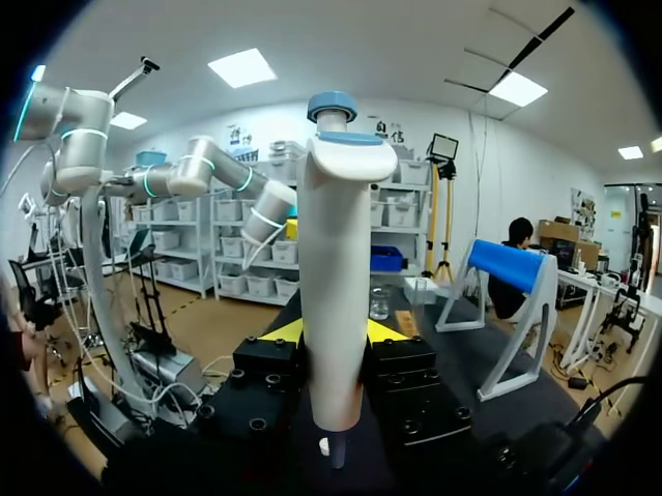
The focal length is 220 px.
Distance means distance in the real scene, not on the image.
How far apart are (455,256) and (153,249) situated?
125.92 inches

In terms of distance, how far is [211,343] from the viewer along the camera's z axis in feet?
5.07

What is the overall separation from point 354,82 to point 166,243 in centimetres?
326.5

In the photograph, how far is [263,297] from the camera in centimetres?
232.7

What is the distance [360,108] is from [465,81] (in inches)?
54.41

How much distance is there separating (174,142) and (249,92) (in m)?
1.78

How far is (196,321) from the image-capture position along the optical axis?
183.8cm

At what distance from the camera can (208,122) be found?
2617mm

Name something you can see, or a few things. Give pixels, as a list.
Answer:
- pipette (335, 257)

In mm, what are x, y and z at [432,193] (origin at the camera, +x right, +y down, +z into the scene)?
(932, -500, 1813)

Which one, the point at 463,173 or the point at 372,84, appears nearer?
the point at 372,84

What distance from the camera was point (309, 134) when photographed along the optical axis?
247.9 cm

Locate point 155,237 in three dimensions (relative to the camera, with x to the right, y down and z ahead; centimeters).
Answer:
(-256.2, -12.5, 244.0)

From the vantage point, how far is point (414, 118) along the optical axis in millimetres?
2270

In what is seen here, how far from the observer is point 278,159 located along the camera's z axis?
2.06 m

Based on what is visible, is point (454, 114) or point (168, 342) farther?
point (454, 114)

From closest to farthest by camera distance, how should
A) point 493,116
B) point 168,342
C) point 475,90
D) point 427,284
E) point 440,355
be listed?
point 440,355
point 427,284
point 168,342
point 475,90
point 493,116

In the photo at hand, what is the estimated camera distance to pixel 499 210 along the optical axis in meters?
2.29
